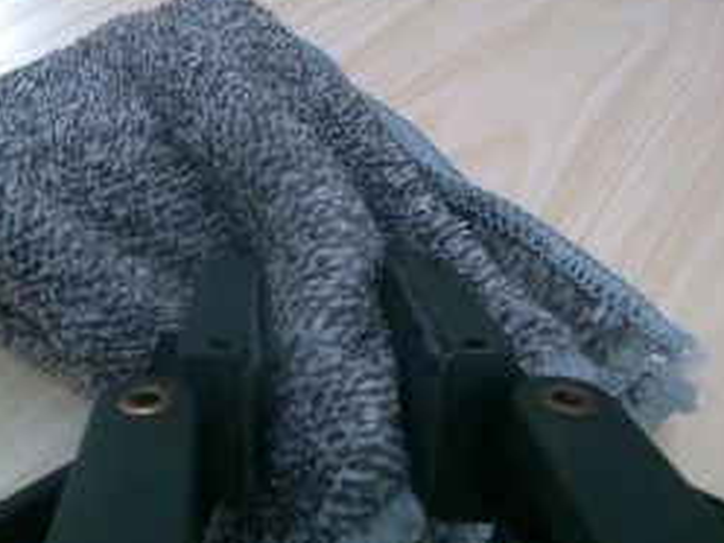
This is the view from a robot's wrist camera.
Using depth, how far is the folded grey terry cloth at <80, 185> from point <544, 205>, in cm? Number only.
11.3
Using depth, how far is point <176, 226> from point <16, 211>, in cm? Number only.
2.6
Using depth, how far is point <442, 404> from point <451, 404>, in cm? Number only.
0.1
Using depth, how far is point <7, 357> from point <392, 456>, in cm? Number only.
7.8
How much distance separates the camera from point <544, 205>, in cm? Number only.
16.7
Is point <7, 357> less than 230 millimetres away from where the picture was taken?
yes
